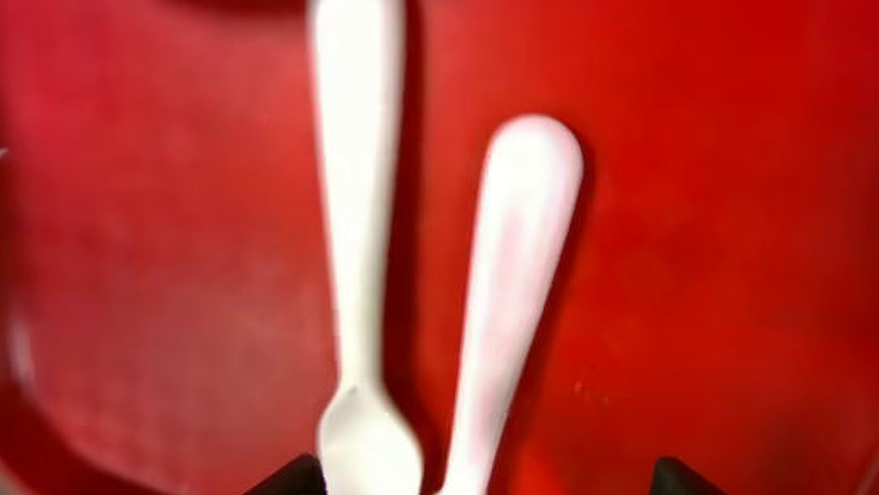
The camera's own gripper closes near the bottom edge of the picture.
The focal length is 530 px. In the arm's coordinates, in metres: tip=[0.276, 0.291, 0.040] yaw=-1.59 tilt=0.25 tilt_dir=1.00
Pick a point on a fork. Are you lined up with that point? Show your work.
Fork: pixel (533, 160)
Spot straight below the gripper: (524, 374)
Offset right in the image ≈ 0.001 m
Offset up in the image ≈ 0.054 m
Image right, in the arm's axes = (cos(yaw), sin(yaw)) = (cos(-1.59), sin(-1.59)) = (-0.019, -1.000)
Image up, in the arm's axes = (-sin(yaw), cos(yaw)) = (1.000, -0.019)
Move = offset right * image right + offset up * image up = 0.001 * (-0.019, -1.000) + 0.054 * (1.000, -0.019) = (0.054, -0.002) m
Goal = tip + move = (0.276, 0.291) + (0.054, -0.002) = (0.330, 0.289) m
Length of the move = sqrt(0.054^2 + (-0.002)^2) = 0.054 m
Lined up (within 0.02 m)? 0.054 >= 0.02, so no
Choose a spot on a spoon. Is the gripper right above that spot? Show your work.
Spoon: pixel (371, 458)
Spot straight below the gripper: (524, 374)
Offset right in the image ≈ -0.044 m
Offset up in the image ≈ -0.032 m
Image right, in the arm's axes = (cos(yaw), sin(yaw)) = (cos(-1.59), sin(-1.59)) = (-0.019, -1.000)
Image up, in the arm's axes = (-sin(yaw), cos(yaw)) = (1.000, -0.019)
Move = offset right * image right + offset up * image up = -0.044 * (-0.019, -1.000) + (-0.032) * (1.000, -0.019) = (-0.031, 0.045) m
Goal = tip + move = (0.276, 0.291) + (-0.031, 0.045) = (0.245, 0.336) m
Length of the move = sqrt((-0.031)^2 + 0.045^2) = 0.055 m
Lined up (within 0.02 m)? 0.055 >= 0.02, so no
